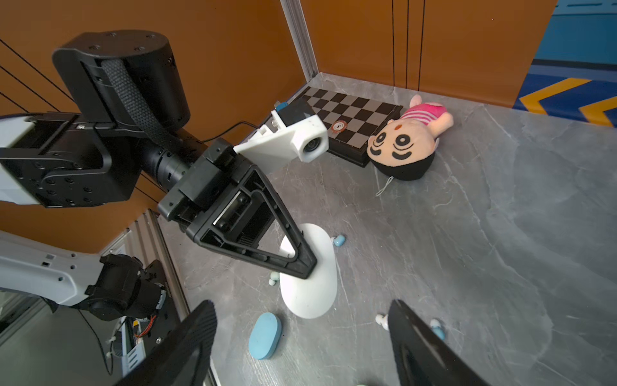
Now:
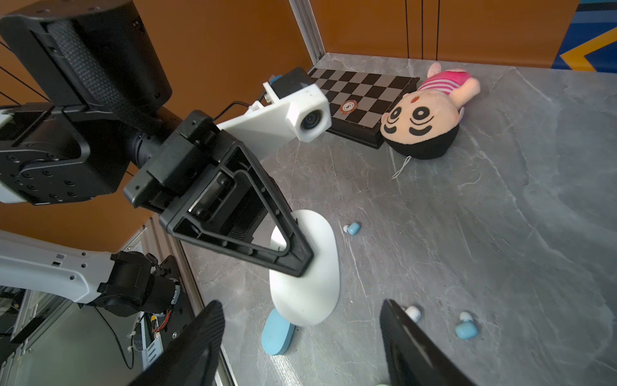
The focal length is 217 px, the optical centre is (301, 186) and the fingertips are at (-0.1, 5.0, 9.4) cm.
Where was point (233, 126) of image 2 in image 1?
[246, 149]
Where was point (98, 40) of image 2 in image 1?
[140, 74]
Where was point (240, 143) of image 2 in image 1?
[256, 167]
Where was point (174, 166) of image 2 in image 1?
[202, 187]
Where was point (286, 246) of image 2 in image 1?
[295, 254]
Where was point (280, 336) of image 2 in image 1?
[267, 341]
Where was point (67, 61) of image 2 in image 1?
[113, 91]
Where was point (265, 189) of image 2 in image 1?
[277, 206]
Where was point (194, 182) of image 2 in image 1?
[217, 199]
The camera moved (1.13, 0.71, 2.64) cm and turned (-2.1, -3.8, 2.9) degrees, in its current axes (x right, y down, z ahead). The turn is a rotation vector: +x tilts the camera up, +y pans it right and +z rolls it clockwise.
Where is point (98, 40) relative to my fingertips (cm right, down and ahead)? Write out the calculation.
Match in image 1: (140, 74)
Lens distortion: small
With the camera's turn undone = (140, 74) rotated by (2.1, 3.8, -2.9) degrees = (153, 77)
Parallax in x = 153 − 98 = 55 px
Pixels from centre = 153 − 301 = -148 px
Depth = (focal length × move right − pixels from centre × move ahead) ÷ parallax = (217 × 1.13 − (-148) × 2.64) ÷ 55 = (245.21 − (-390.72)) ÷ 55 = 635.93 ÷ 55 = 11.6 cm
Right of the camera ≈ -10.9 cm
Down from the camera ≈ -7.3 cm
Offset = (right, down, depth) − fingertips = (-10.9, -7.3, 11.6) − (-0.1, 5.0, 9.4) = (-10.8, -12.3, 2.2) cm
Would the fingertips close on that exact spot? no
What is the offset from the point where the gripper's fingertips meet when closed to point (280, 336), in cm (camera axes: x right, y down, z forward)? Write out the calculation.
Match in image 1: (267, 341)
Lens distortion: small, but non-square pixels can throw off triangulation
Depth by eye ≈ 30.9 cm
Right of the camera ≈ -3.0 cm
Down from the camera ≈ 20.1 cm
Offset = (right, down, depth) − fingertips = (-3.0, 20.1, 30.9) − (-0.1, 5.0, 9.4) = (-2.9, 15.1, 21.5) cm
Would the fingertips close on that exact spot? no
